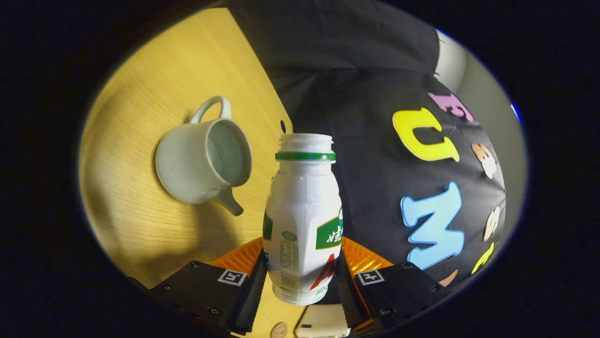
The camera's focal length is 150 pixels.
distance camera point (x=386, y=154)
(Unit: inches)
Roughly 18.4 in.

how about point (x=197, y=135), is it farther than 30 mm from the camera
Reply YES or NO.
YES.

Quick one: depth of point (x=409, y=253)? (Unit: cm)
Roughly 32.0 cm.

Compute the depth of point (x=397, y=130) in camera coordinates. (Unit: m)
Roughly 0.488 m.

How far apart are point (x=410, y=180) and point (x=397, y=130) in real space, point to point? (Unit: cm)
Roughly 23.8 cm.

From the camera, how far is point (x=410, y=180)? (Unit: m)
Roughly 0.405 m.

